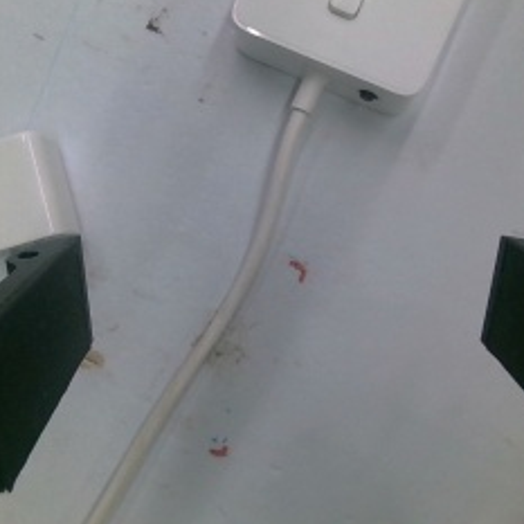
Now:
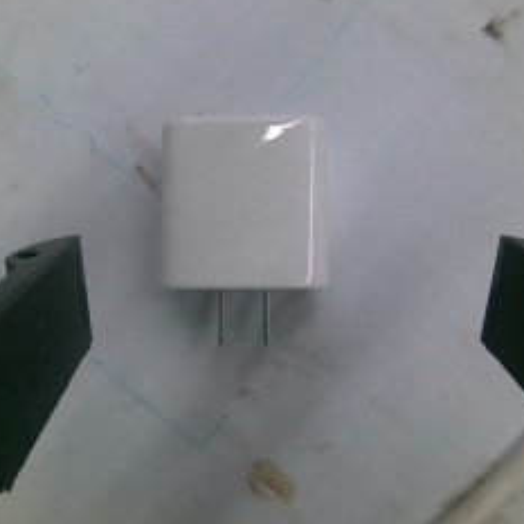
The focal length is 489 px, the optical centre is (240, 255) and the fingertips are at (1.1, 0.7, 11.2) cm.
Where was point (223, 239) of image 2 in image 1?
out of view
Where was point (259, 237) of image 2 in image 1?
[15, 213]
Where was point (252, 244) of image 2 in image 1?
[13, 218]
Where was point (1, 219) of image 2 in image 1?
out of view
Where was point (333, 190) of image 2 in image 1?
[78, 165]
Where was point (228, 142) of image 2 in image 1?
out of view
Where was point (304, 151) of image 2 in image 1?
[25, 153]
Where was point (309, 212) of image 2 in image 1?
[40, 189]
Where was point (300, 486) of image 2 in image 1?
[106, 355]
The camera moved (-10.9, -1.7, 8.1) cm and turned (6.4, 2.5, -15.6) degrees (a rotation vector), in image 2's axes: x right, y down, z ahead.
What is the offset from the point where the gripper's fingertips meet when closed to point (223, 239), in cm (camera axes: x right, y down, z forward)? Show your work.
Same point in image 1: out of view, so can't triangulate
Depth ≈ 13.3 cm
Right of the camera = (x − centre x) × depth ÷ focal length = (223 − 240) × 13.3 ÷ 489 = -0.5 cm
Down from the camera = (y − centre y) × depth ÷ focal length = (239 − 255) × 13.3 ÷ 489 = -0.4 cm
From the fingertips = (right, down, depth) − fingertips = (-0.5, -0.4, 13.3) − (1.1, 0.7, 11.2) = (-1.6, -1.1, 2.1) cm
Between the fingers? no
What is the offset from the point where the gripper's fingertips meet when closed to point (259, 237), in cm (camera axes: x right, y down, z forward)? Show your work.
Same point in image 1: (15, 213)
Lens distortion: small
Without the rotation = (15, 213) rotated by (-6.4, -2.5, 15.6) degrees = (4, 204)
Shift in x = 4 − 259 = -255 px
Pixels from centre = 4 − 240 = -236 px
Depth = (focal length × move right − pixels from centre × move ahead) ÷ shift = (489 × (-10.9) − (-236) × 8.1) ÷ (-255) = (-5330.1 − (-1911.6)) ÷ (-255) = -3418.5 ÷ (-255) = 13.4 cm
Right of the camera = (x − centre x) × depth ÷ focal length = (259 − 240) × 13.4 ÷ 489 = 0.5 cm
Down from the camera = (y − centre y) × depth ÷ focal length = (237 − 255) × 13.4 ÷ 489 = -0.5 cm
From the fingertips = (right, down, depth) − fingertips = (0.5, -0.5, 13.4) − (1.1, 0.7, 11.2) = (-0.6, -1.2, 2.2) cm
Between the fingers? no
